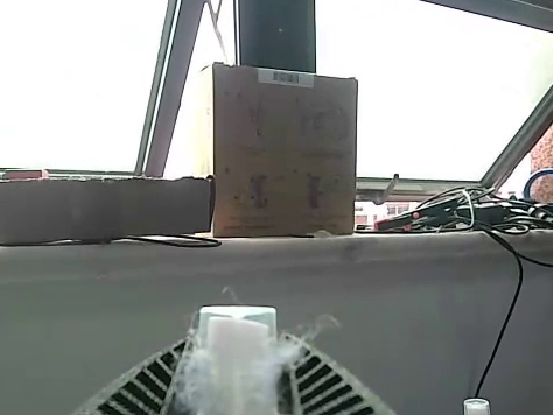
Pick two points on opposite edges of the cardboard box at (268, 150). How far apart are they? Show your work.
Actual span ≈ 19.8 cm
Endpoints: (197, 149), (354, 153)
Span in the image = √((354 − 197)² + (153 − 149)²) = 157 px
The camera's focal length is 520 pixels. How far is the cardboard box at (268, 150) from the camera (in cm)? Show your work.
Distance = focal length × actual span / span in the image = 520 × 19.8 / 157 = 65.6 cm
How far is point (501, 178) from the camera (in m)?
1.73
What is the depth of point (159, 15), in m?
0.89
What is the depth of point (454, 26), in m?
1.21
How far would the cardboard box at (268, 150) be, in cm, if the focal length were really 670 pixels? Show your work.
Distance = focal length × actual span / span in the image = 670 × 19.8 / 157 = 84.5 cm
